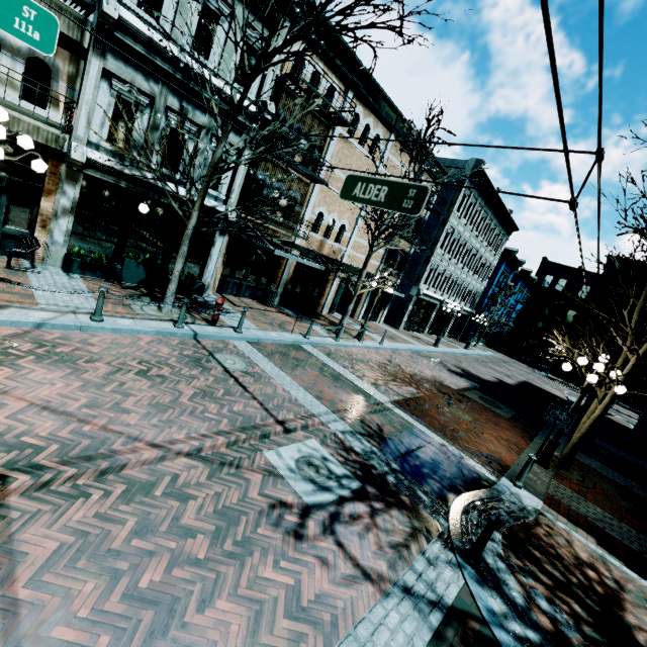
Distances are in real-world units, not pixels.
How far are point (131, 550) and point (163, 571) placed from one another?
41 cm

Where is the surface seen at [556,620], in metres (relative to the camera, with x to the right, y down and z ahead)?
(3.30, 4.20, 4.58)

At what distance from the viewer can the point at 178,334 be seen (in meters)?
8.92

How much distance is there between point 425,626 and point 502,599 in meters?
1.56

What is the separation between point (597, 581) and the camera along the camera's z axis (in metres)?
5.54

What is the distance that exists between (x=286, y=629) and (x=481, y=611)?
2.71 metres

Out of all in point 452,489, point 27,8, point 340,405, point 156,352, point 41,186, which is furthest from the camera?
point 41,186

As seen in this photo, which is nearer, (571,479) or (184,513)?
(184,513)

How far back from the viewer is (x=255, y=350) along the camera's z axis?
10.2 metres

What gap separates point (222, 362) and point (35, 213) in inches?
285

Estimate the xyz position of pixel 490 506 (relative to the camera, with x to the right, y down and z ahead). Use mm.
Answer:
(3414, 3744, 6602)

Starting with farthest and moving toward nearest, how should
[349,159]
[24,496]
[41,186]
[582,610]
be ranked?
1. [349,159]
2. [41,186]
3. [582,610]
4. [24,496]

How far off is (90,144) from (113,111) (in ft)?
3.96

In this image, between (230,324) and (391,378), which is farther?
(391,378)

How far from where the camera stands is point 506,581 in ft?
16.0

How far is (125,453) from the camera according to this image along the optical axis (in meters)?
4.54

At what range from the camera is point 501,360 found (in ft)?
116

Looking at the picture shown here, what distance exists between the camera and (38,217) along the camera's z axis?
946cm

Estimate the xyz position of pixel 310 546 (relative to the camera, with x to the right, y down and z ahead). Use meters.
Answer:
(-0.17, 2.92, 4.24)

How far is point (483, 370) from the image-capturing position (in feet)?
78.2

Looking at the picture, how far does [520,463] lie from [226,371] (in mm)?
8518

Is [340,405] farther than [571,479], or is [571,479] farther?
[571,479]

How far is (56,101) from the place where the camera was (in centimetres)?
899
